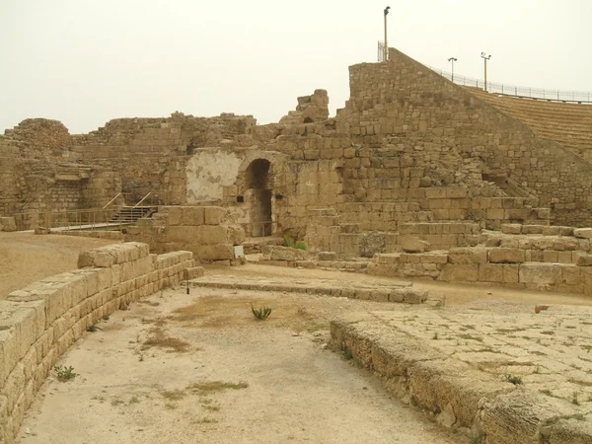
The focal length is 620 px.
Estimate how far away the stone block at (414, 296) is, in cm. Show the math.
Edge pixels: (403, 296), (427, 297)
Real size ≈ 35.4 cm
Apparent size = √((427 - 403)² + (297 - 296)²) = 24 px
Depth = focal length × real size / apparent size = 620 × 35.4 / 24 = 914.5 cm
